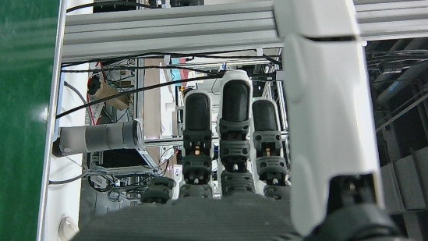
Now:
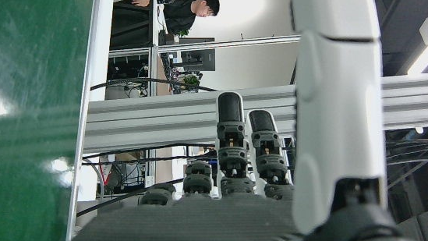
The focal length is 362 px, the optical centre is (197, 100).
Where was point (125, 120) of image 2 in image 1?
[107, 30]
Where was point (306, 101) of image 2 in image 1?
on the gripper
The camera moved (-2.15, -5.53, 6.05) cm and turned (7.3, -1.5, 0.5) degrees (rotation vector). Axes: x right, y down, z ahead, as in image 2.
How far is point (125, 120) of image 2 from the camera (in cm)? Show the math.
Match in image 1: (107, 30)
Lens distortion: small
Without the rotation = (107, 30) rotated by (-7.3, 1.5, -0.5) degrees = (118, 78)
Shift in y = 78 - 120 = -42 px
Pixels from centre = 78 - 100 = -22 px
Depth = (focal length × move down - pixels from centre × move ahead) / shift = (362 × (-5.53) - (-22) × 6.05) / (-42) = (-2001.86 - (-133.1)) / (-42) = -1868.76 / (-42) = 44.5 cm
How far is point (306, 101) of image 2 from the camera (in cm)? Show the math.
Match in image 1: it moves with the camera, so can't triangulate
Estimated depth ≈ 7.4 cm
